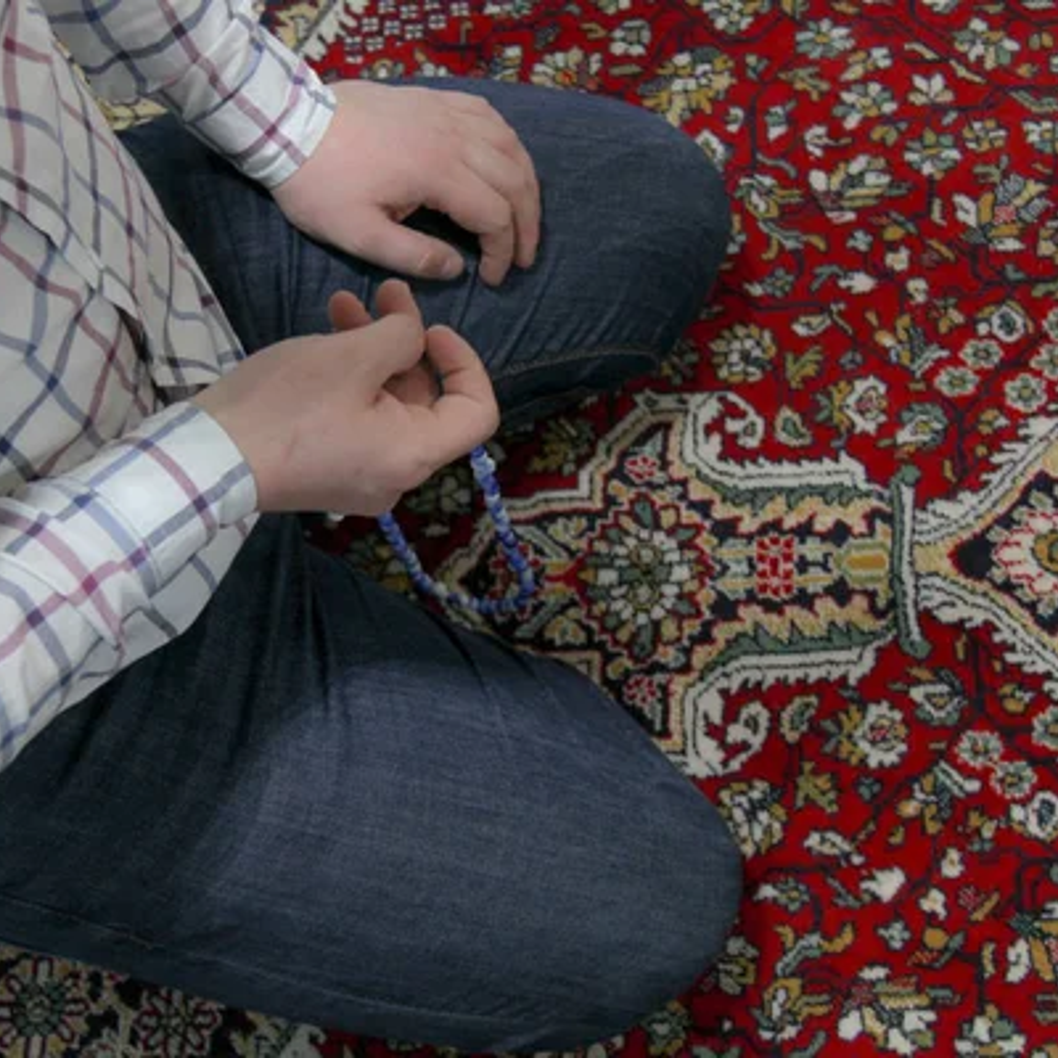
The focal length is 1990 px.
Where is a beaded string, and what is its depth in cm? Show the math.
Pixel: (501, 538)
Edges: (469, 458), (509, 612)
Apparent size = sqrt((509 - 469)^2 + (612 - 458)^2) = 159 px
Physical size ≈ 9.0 cm
Depth = focal length * physical size / apparent size = 1990 * 9.0 / 159 = 112.6 cm
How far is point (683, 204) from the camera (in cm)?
109.4
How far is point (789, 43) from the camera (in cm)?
128.1
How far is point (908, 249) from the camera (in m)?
1.22
